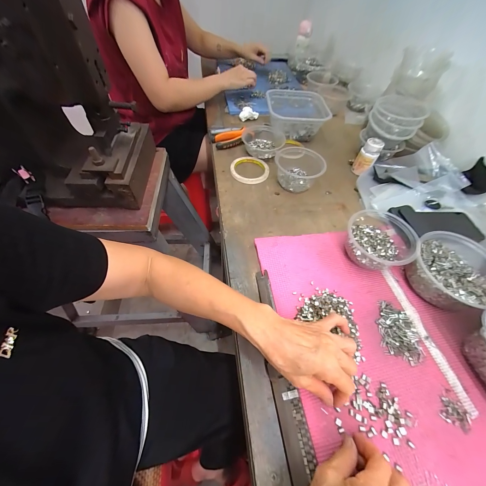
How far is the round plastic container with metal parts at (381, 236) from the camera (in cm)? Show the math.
Endpoints: (344, 244), (419, 244)
Actual span ~ 13.7 cm
Apparent span = 419 - 344 = 75 px
Focal length ~ 220 px
Distance from the camera = focal length * actual span / apparent span = 220 * 13.7 / 75 = 40.2 cm
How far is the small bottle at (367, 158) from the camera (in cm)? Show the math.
Endpoints: (378, 138), (355, 174)
Actual span ~ 10.9 cm
Apparent span = sqrt((378 - 355)**2 + (174 - 138)**2) = 43 px
Distance from the camera = focal length * actual span / apparent span = 220 * 10.9 / 43 = 55.8 cm
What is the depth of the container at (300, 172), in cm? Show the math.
Endpoints: (276, 167), (326, 167)
Actual span ~ 12.2 cm
Apparent span = 326 - 276 = 50 px
Distance from the camera = focal length * actual span / apparent span = 220 * 12.2 / 50 = 53.7 cm
